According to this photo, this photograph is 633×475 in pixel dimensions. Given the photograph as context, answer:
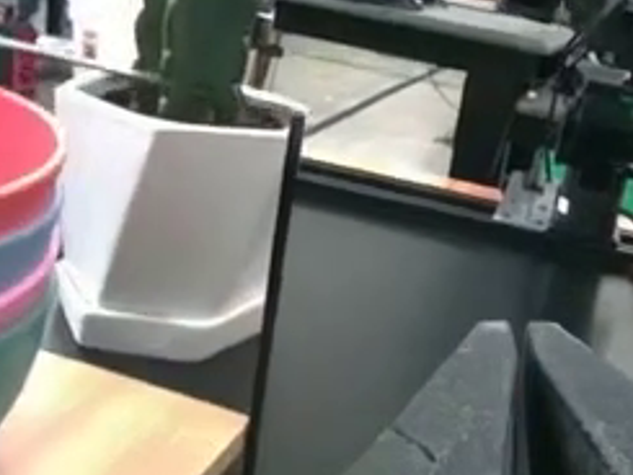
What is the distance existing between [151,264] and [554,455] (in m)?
0.41

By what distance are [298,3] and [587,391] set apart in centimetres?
123.7

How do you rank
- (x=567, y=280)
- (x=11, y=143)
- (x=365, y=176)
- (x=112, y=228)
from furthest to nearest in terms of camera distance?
(x=365, y=176), (x=567, y=280), (x=112, y=228), (x=11, y=143)

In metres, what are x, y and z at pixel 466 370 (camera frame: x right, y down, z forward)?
(0.016, 0.014, 0.088)

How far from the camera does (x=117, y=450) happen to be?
13.28 inches

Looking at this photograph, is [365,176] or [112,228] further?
[365,176]

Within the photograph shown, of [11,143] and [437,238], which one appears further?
[437,238]

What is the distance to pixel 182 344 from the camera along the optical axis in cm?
49.9

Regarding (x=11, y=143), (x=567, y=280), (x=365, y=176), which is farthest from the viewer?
(x=365, y=176)

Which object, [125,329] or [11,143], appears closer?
[11,143]

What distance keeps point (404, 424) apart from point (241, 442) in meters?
0.30

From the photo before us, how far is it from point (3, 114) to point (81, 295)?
0.702 ft

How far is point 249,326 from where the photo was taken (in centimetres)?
53.0

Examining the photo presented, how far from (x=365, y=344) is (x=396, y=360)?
2.5 centimetres

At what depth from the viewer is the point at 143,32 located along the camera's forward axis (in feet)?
1.58

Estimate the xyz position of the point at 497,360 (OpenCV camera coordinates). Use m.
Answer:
(0.020, 0.013, 0.090)

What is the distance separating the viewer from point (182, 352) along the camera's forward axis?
0.50m

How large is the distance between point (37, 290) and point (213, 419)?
112mm

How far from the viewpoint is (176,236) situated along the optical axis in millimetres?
474

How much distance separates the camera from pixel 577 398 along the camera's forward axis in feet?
0.26

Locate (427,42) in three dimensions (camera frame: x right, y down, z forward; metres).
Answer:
(0.164, -0.285, 1.207)

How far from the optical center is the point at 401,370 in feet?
1.72

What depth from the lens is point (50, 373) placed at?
383 mm
